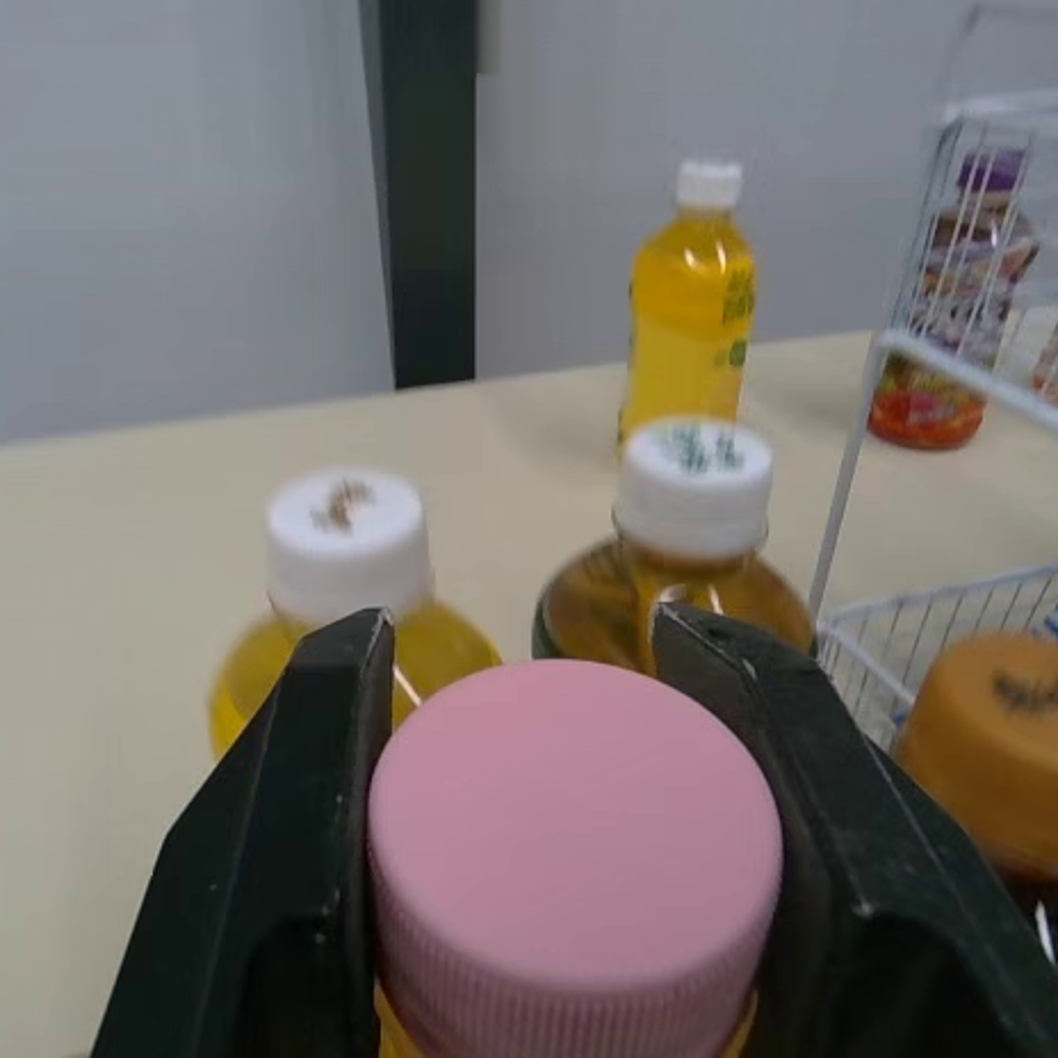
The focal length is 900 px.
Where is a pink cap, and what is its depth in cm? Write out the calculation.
Location: (575, 863)
Endpoints: (375, 877), (780, 877)
Span in the image = 780 - 375 = 405 px
Real span: about 2.9 cm
Distance from the camera = focal length * real span / span in the image = 900 * 2.9 / 405 = 6.4 cm
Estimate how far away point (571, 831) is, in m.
0.066
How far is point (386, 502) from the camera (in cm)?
15.6
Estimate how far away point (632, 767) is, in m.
0.071
